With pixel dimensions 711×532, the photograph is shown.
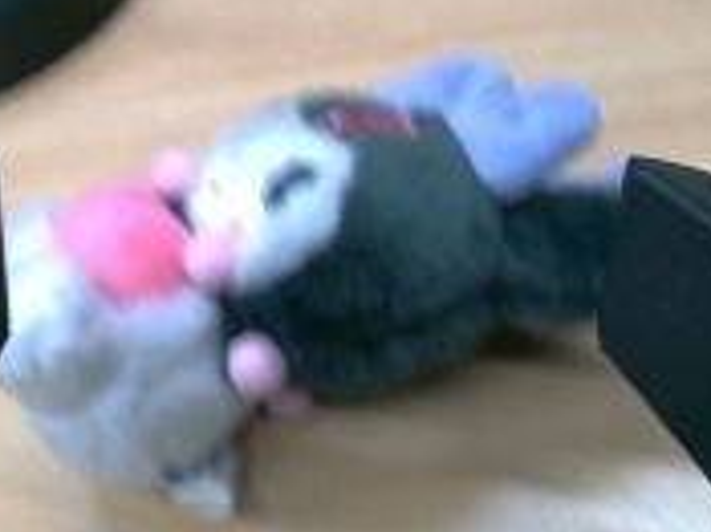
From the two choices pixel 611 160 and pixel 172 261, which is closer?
pixel 172 261

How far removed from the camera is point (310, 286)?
0.489ft

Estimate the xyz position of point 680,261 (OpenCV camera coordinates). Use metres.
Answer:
(0.032, -0.001, 0.094)

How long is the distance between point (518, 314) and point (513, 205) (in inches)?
0.76

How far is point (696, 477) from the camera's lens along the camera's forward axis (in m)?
0.16

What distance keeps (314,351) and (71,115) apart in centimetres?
14.8

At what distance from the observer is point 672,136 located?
0.21 metres

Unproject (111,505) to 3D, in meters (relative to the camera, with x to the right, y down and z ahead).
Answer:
(-0.049, 0.048, 0.178)

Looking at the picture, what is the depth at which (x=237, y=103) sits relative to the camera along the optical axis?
0.25 m

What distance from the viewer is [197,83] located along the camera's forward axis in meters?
0.26

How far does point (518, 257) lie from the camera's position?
15.8 cm

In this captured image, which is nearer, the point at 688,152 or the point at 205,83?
the point at 688,152

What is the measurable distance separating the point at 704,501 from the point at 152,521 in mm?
99

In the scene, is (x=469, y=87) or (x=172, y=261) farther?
(x=469, y=87)

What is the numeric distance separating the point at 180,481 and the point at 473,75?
0.10m

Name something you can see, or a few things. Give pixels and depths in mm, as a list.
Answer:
- plush toy (294,257): 145 mm

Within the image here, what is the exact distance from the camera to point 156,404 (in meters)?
0.15

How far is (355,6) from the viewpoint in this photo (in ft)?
0.89
